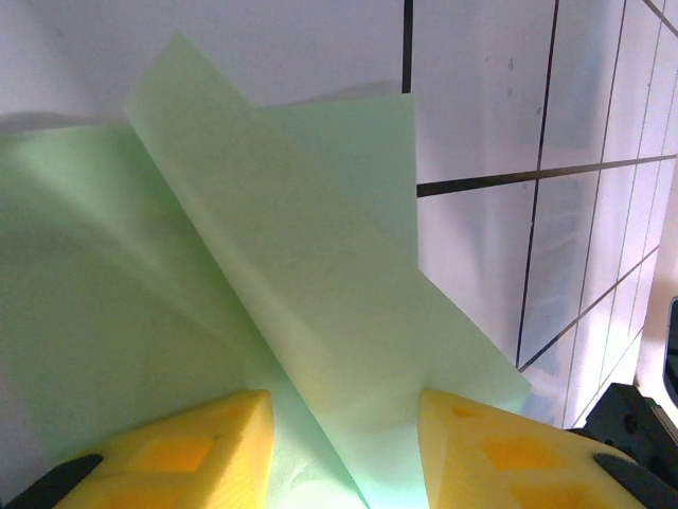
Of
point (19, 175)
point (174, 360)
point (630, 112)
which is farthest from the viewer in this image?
point (630, 112)

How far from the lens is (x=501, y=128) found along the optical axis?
0.154 m

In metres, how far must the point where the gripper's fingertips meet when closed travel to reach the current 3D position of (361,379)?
0.008

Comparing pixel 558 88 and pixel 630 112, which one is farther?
pixel 630 112

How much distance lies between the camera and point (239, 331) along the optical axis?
0.088 metres

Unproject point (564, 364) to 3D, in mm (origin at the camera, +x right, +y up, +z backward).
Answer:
(151, -71, -276)

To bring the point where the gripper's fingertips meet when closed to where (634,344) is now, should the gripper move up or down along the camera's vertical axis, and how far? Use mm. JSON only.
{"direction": "down", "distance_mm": 66}

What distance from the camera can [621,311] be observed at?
38.5 cm

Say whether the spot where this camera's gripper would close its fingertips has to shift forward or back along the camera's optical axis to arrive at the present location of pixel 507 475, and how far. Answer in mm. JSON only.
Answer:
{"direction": "back", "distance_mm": 34}

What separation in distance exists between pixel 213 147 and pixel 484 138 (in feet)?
0.345

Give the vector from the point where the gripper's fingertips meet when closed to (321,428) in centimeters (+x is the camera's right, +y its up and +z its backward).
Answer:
(-0.6, -1.2, -1.9)

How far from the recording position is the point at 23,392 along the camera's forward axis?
6.2cm

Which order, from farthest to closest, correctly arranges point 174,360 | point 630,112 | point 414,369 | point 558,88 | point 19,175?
1. point 630,112
2. point 558,88
3. point 414,369
4. point 174,360
5. point 19,175

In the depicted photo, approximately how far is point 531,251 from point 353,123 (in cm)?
13.4

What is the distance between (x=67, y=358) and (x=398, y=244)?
3.36 inches

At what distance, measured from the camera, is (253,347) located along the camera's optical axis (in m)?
0.092

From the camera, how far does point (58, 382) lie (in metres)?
0.066

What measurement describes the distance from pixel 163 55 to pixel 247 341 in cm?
5.6

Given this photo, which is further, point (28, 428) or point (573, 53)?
point (573, 53)

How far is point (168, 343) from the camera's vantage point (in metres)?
0.077

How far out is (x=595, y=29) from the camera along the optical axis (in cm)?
20.6

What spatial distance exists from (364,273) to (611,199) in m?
0.272

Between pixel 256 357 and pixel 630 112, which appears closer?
pixel 256 357

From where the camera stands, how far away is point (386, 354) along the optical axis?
0.098 metres

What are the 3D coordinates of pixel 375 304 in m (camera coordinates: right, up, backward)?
(0.009, -0.011, -0.095)

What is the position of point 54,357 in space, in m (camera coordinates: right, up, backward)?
(-0.044, -0.016, -0.064)

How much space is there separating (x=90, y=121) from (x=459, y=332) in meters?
0.088
